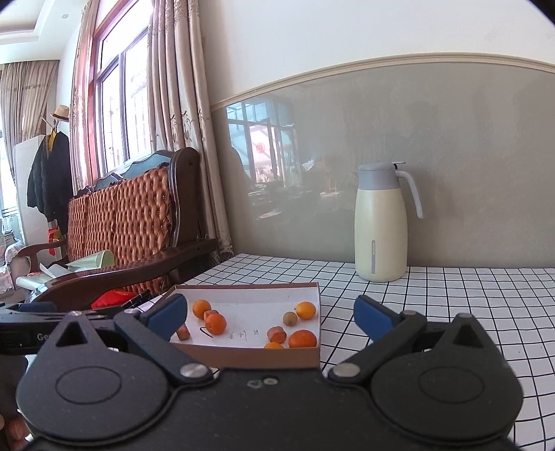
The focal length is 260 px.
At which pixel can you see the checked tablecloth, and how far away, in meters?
[451, 295], 0.443 meters

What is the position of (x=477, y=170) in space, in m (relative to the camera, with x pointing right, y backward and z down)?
(0.515, -0.485, -0.166)

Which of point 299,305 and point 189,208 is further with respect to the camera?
point 189,208

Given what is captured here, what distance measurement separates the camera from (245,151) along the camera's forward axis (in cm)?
85.0

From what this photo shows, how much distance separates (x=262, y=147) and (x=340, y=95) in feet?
0.999

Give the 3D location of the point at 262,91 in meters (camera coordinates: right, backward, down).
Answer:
(-0.034, -0.753, -0.474)

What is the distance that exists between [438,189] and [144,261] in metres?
0.845

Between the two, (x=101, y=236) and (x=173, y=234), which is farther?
(x=101, y=236)

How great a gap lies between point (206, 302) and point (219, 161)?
586 mm

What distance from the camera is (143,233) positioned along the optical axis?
0.903m

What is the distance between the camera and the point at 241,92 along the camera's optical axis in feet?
2.625

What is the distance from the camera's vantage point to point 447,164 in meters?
0.529

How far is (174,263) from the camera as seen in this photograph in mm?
748

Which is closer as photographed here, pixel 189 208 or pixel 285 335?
pixel 285 335

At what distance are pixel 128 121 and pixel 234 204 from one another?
116.1 cm

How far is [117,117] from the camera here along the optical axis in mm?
1605

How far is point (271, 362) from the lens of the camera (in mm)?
337

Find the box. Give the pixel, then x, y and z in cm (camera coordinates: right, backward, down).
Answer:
[256,355], at (-2.2, -33.7, 16.8)

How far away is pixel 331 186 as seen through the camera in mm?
723
